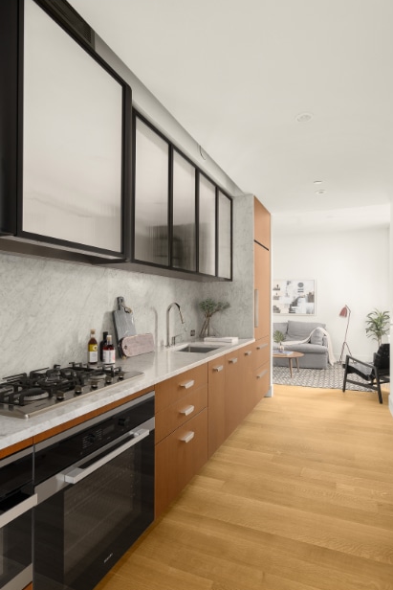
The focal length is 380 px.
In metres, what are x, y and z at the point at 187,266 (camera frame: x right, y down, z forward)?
(-0.07, -0.24, 3.21)

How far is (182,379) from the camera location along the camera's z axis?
2316mm

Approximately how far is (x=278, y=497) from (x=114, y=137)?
95.5 inches

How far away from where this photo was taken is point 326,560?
6.05ft

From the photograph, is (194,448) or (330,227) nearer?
(194,448)

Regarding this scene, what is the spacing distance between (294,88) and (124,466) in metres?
2.29

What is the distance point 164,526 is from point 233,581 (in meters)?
0.55

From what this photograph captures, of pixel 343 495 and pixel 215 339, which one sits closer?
pixel 343 495

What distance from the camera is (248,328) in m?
4.28

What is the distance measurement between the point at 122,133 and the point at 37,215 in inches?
34.4

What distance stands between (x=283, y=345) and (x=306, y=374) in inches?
33.4

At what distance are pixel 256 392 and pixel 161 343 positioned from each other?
1487 millimetres

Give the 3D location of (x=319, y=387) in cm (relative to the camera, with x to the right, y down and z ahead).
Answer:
(182, 136, 549)

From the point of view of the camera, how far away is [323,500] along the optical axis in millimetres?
2412

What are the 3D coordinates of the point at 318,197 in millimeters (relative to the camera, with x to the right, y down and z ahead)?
(1488, -1179, 4548)

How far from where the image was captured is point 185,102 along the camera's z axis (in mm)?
2424

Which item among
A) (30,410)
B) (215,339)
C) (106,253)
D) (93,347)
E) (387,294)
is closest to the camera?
(30,410)

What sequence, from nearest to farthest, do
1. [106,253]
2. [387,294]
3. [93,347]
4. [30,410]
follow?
[30,410], [106,253], [93,347], [387,294]

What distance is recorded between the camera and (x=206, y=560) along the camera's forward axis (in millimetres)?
1851

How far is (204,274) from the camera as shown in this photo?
3.52m

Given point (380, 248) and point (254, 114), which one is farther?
point (380, 248)

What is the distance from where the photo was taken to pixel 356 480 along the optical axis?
8.77 feet

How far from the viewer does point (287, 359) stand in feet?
24.3
